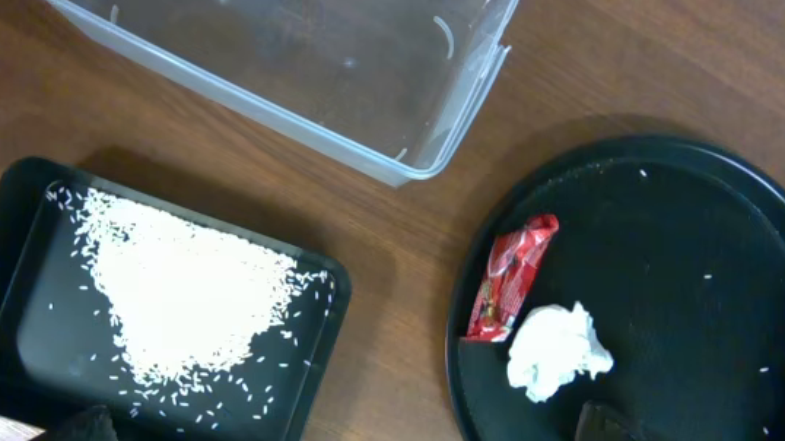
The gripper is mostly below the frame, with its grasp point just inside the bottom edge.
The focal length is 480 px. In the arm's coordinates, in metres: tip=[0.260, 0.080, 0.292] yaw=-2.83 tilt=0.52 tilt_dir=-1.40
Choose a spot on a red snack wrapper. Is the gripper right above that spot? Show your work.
Red snack wrapper: at (518, 248)
Spot straight below the gripper: (320, 322)
Error right in the image ~ 0.152 m
Error up in the image ~ 0.059 m
Image right, in the arm's axes = (cos(yaw), sin(yaw)) = (cos(-2.83), sin(-2.83)) = (-0.952, -0.307)
Image up, in the arm's axes = (-sin(yaw), cos(yaw)) = (0.307, -0.952)
Move = error right * image right + error up * image up = 0.152 * (-0.952, -0.307) + 0.059 * (0.307, -0.952) = (-0.127, -0.103) m
New position = tip + move = (0.260, 0.080) + (-0.127, -0.103) = (0.133, -0.023) m
Length of the move = sqrt((-0.127)**2 + (-0.103)**2) = 0.164 m
Lined up (within 0.02 m)? 0.164 >= 0.02, so no
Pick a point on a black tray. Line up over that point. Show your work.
Black tray: at (13, 368)
Spot straight below the gripper: (320, 322)
Error right in the image ~ -0.242 m
Error up in the image ~ -0.038 m
Image right, in the arm's axes = (cos(yaw), sin(yaw)) = (cos(-2.83), sin(-2.83)) = (-0.952, -0.307)
Image up, in the arm's axes = (-sin(yaw), cos(yaw)) = (0.307, -0.952)
Move = error right * image right + error up * image up = -0.242 * (-0.952, -0.307) + (-0.038) * (0.307, -0.952) = (0.219, 0.110) m
New position = tip + move = (0.260, 0.080) + (0.219, 0.110) = (0.479, 0.190) m
Length of the move = sqrt(0.219**2 + 0.110**2) = 0.245 m
Lined up before the move (within 0.02 m)? 0.245 >= 0.02, so no
